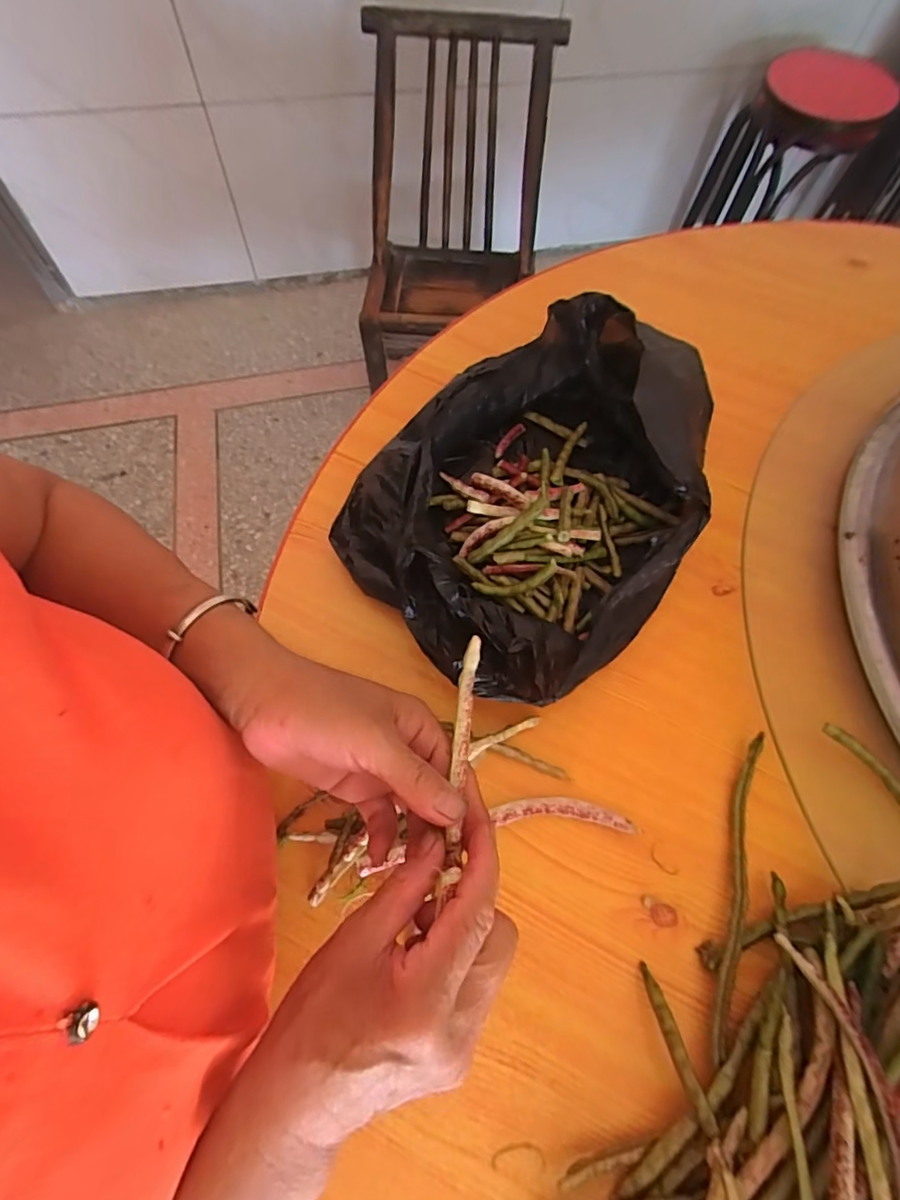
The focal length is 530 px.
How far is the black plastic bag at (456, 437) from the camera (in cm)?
40.5
